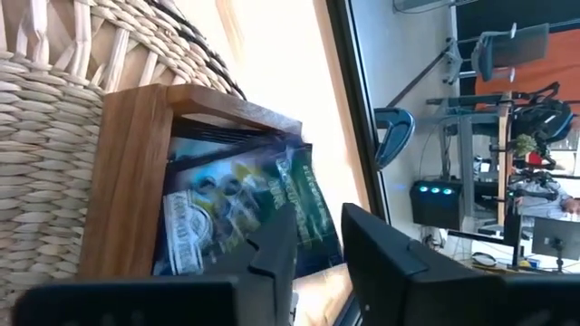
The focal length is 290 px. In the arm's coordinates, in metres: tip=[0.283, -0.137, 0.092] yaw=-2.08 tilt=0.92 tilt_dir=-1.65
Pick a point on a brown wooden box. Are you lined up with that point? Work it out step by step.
Brown wooden box: at (127, 172)
Going straight down, the gripper lands at: (184, 192)
Error right in the image ≈ -0.045 m
Error up in the image ≈ 0.015 m
Image right, in the arm's axes = (cos(yaw), sin(yaw)) = (cos(-2.08), sin(-2.08)) = (-0.487, -0.873)
Image up, in the arm's axes = (-sin(yaw), cos(yaw)) = (0.873, -0.487)
Move = error right × image right + error up × image up = -0.045 × (-0.487, -0.873) + 0.015 × (0.873, -0.487) = (0.035, 0.032) m
Target = tip + move = (0.283, -0.137) + (0.035, 0.032) = (0.318, -0.105) m
Length of the move = √(0.035² + 0.032²) = 0.047 m
Lined up (within 0.02 m)? 0.047 ≥ 0.02, so no
